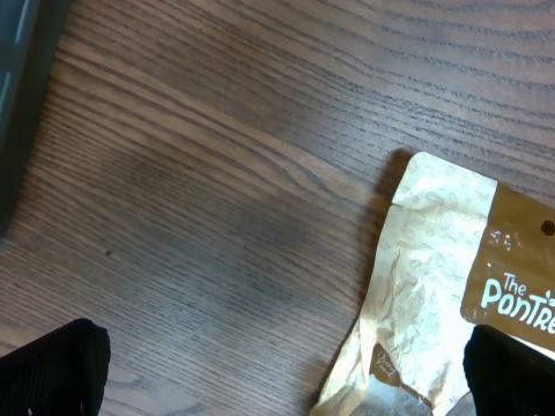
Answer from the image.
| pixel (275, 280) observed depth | 209 mm. |
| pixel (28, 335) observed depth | 224 mm. |
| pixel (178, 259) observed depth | 209 mm. |
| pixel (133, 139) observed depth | 197 mm. |
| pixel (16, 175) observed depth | 199 mm. |
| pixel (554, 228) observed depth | 184 mm. |
